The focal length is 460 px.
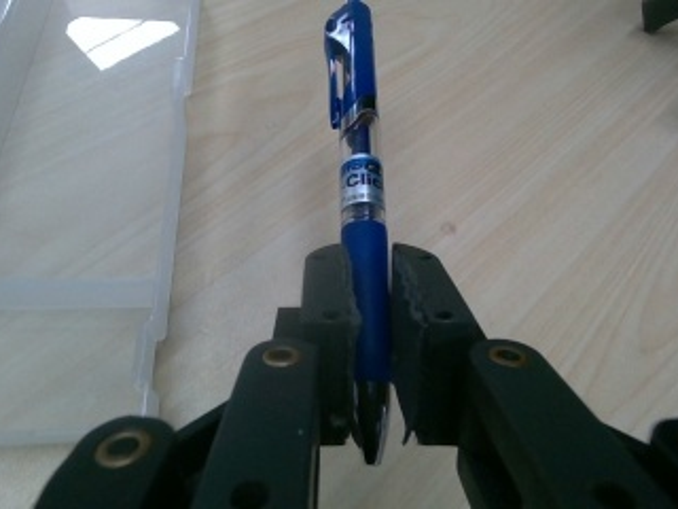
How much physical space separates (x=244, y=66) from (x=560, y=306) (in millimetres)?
167

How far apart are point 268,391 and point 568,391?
0.042 metres

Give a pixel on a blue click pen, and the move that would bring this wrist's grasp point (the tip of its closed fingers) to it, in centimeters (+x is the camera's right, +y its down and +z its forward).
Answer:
(361,168), offset (0.0, -3.0, 0.7)

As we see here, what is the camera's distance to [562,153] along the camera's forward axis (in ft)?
0.695

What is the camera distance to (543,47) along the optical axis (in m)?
0.247

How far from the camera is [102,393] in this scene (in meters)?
0.136

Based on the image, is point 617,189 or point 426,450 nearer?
point 426,450

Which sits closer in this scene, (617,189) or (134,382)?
(134,382)

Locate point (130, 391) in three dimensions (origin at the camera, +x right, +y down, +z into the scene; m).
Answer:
(-0.064, 0.042, 0.138)

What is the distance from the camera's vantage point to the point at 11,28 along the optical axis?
19.2cm

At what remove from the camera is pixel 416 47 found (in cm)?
23.2

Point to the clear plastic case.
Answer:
[34, 213]

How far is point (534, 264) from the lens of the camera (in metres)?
0.181

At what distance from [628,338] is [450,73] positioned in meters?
0.142

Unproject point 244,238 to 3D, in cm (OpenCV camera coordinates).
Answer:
(-3.5, -0.6, 16.8)

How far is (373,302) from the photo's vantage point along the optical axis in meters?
0.099

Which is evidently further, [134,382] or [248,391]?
[134,382]

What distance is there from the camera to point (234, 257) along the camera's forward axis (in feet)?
0.536

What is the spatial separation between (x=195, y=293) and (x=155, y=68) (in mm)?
110
